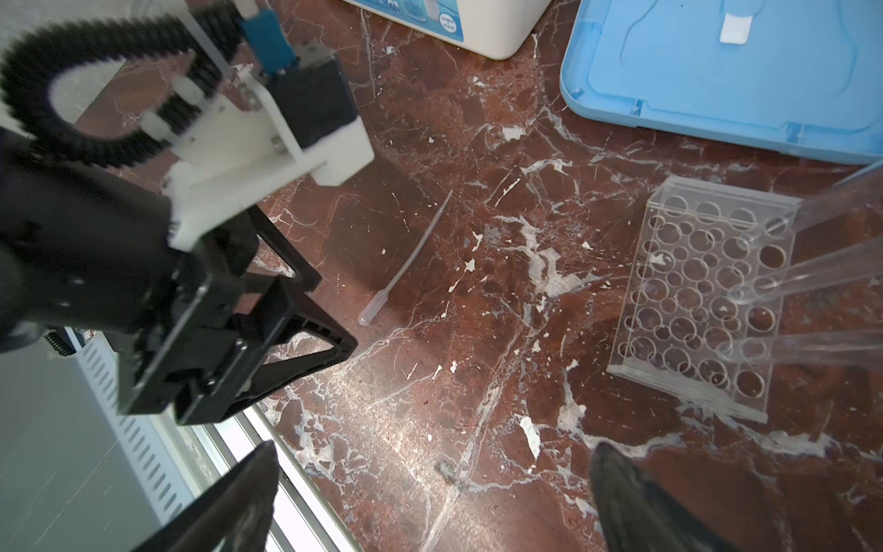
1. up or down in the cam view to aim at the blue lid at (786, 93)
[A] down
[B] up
B
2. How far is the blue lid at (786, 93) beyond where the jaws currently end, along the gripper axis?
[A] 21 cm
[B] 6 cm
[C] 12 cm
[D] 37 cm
A
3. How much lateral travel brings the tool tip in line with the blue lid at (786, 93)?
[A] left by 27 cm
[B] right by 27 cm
B
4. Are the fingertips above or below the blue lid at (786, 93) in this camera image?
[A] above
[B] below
B
